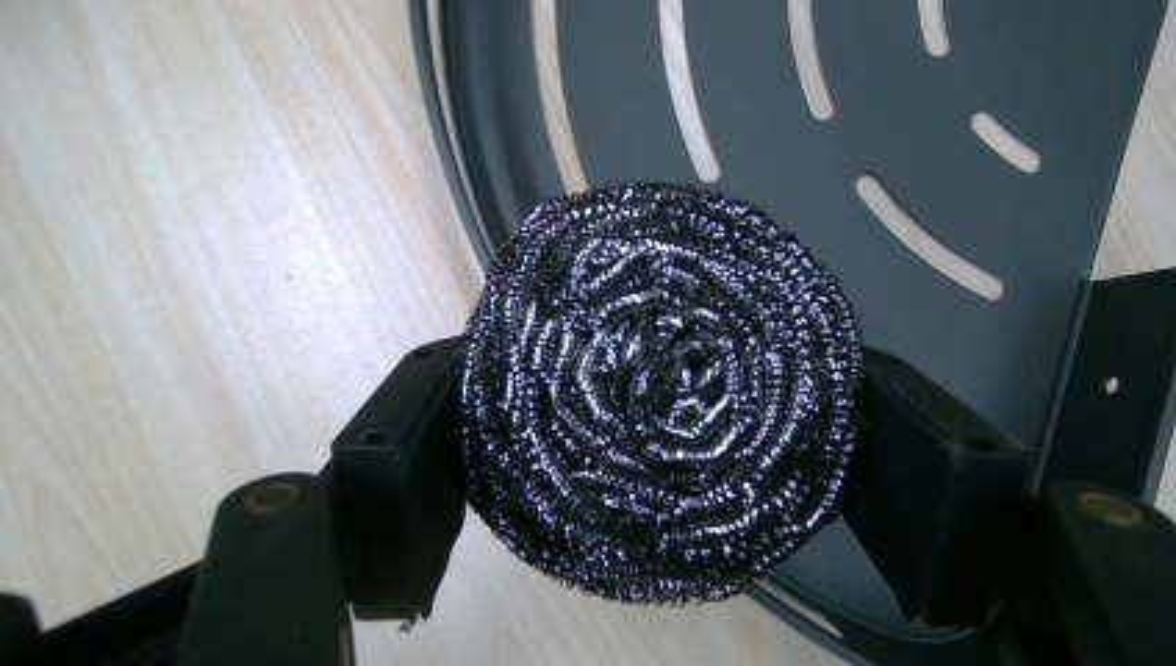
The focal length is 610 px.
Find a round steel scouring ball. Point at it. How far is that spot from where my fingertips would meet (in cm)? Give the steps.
Where the fingertips would meet: pixel (634, 367), depth: about 11.2 cm
Round steel scouring ball: pixel (664, 378), depth: about 6.7 cm
Forward = object depth - fingertip depth = 6.7 - 11.2 = -4.5 cm
Right of the fingertips: about 0.0 cm
Down from the fingertips: about -0.1 cm
Straight-line distance = sqrt(forward^2 + right^2 + down^2) = sqrt((-4.5)^2 + 0.0^2 + (-0.1)^2) = 4.5 cm
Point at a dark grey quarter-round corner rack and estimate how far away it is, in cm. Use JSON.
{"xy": [1035, 348], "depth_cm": 18.5}
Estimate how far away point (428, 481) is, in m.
0.069
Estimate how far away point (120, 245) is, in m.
0.194
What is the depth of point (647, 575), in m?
0.067
